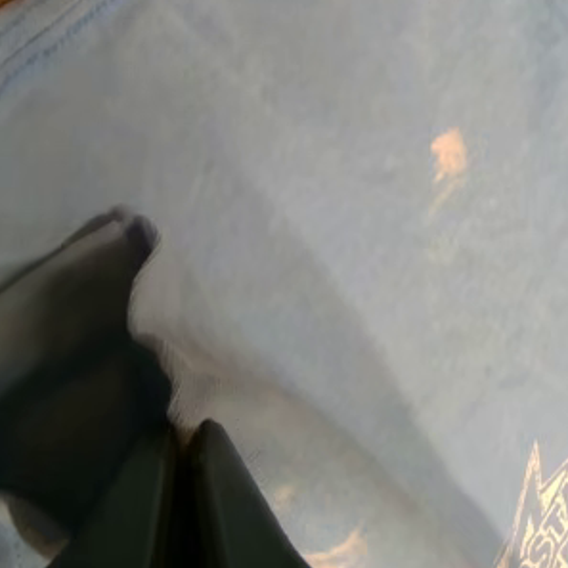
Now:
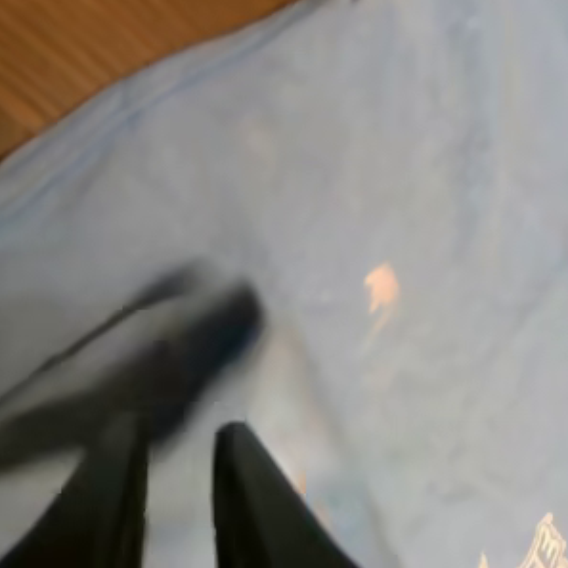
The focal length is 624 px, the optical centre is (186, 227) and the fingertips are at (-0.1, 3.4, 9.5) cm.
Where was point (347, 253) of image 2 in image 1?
[414, 113]
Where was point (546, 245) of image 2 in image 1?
out of view
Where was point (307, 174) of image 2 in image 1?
[374, 19]
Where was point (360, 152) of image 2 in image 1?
out of view
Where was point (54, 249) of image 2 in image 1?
[92, 93]
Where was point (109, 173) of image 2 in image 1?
[152, 7]
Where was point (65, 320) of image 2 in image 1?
[105, 175]
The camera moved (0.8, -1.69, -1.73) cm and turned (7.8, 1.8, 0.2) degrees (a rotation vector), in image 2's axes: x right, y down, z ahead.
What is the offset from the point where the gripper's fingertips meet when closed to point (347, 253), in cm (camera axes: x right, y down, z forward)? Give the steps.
Same point in image 1: (414, 113)
Lens distortion: small
Without the rotation = (414, 113) rotated by (-7.8, -1.8, -0.2) degrees = (388, 199)
Parallax in y = 199 - 253 = -54 px
Pixels from centre = 199 - 227 = -28 px
Depth = (focal length * move down - pixels from centre * move ahead) / parallax = (624 * (-1.69) - (-28) * (-1.73)) / (-54) = (-1054.56 - 48.44) / (-54) = -1103 / (-54) = 20.4 cm
Right of the camera = (x - centre x) * depth / focal length = (347 - 186) * 20.4 / 624 = 5.3 cm
Down from the camera = (y - centre y) * depth / focal length = (253 - 227) * 20.4 / 624 = 0.8 cm
Offset = (right, down, depth) - fingertips = (5.3, 0.8, 20.4) - (-0.1, 3.4, 9.5) = (5.4, -2.6, 10.9) cm
Between the fingers? no
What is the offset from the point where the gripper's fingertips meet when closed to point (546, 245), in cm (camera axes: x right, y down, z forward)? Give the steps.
Same point in image 1: out of view, so can't triangulate
Depth ~ 23.6 cm
Right of the camera ~ 13.8 cm
Down from the camera ~ 0.7 cm
Offset = (right, down, depth) - fingertips = (13.8, 0.7, 23.6) - (-0.1, 3.4, 9.5) = (13.9, -2.7, 14.1) cm
Between the fingers? no
